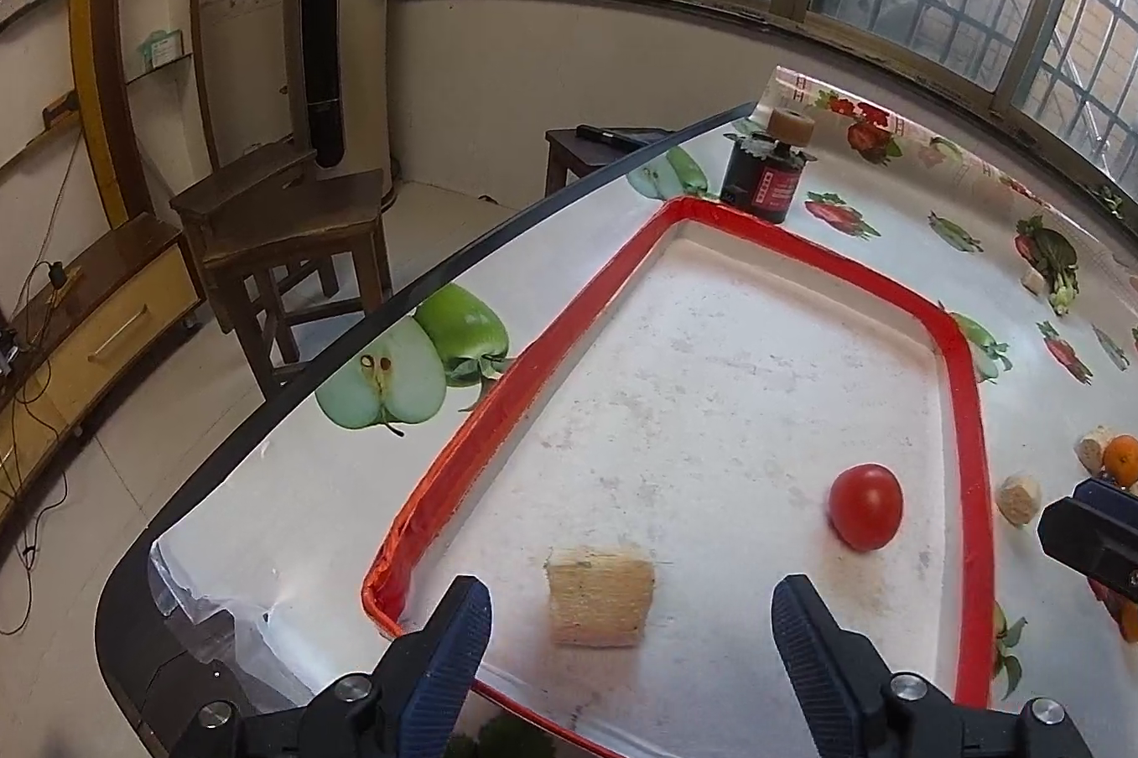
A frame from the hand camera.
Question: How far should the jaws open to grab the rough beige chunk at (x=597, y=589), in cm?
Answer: 2.9 cm

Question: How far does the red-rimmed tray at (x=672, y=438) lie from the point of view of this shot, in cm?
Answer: 21.6 cm

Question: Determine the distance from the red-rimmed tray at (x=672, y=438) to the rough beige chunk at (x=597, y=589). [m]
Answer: 0.089 m

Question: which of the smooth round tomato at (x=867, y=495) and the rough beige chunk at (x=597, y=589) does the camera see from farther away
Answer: The smooth round tomato

